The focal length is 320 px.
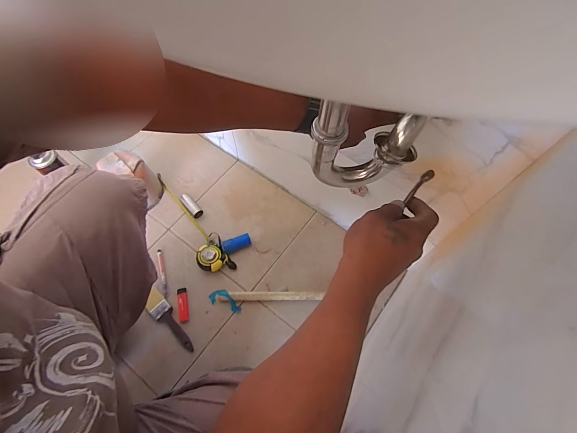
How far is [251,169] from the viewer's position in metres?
1.00

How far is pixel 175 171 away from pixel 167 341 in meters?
0.50

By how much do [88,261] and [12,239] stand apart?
9.9 cm

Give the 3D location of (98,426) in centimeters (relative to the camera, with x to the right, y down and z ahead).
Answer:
(-15.4, 17.1, 25.9)

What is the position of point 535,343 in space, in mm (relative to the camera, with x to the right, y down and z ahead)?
(301, 155, 388)

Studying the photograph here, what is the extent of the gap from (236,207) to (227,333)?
0.34 metres

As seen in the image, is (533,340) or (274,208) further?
(274,208)

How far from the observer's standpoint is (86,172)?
0.51 meters

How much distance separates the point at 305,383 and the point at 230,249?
612 millimetres

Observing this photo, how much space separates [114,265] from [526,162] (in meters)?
0.60

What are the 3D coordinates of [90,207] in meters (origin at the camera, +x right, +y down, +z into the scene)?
(-0.300, -0.014, 0.483)

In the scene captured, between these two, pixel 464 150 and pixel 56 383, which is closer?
pixel 56 383

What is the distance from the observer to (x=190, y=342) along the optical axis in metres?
0.78

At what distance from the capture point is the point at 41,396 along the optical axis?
0.27 metres

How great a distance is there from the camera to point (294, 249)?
88.3cm

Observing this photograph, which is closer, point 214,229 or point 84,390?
point 84,390

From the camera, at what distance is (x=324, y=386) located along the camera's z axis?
279mm

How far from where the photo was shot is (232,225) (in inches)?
35.62

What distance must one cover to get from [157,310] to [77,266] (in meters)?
0.38

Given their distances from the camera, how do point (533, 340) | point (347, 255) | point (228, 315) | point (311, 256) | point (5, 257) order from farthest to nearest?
1. point (311, 256)
2. point (228, 315)
3. point (5, 257)
4. point (533, 340)
5. point (347, 255)

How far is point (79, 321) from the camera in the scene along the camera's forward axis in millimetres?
354

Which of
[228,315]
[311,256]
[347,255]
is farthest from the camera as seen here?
[311,256]

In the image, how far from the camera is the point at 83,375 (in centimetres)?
29.7
